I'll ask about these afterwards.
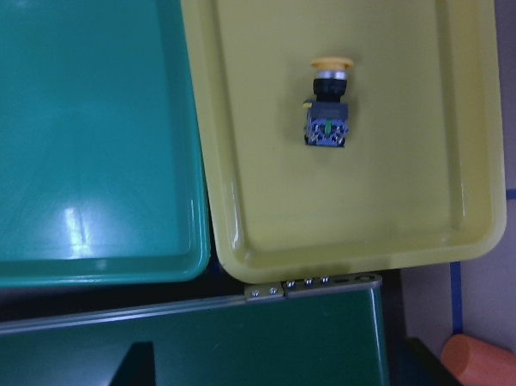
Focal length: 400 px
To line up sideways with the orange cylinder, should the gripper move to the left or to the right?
right
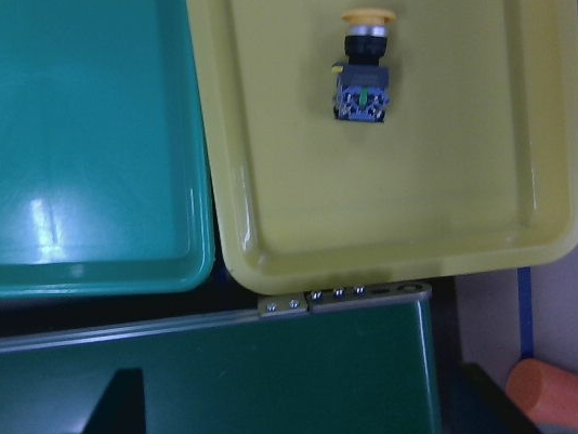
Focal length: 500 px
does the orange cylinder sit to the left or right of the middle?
right
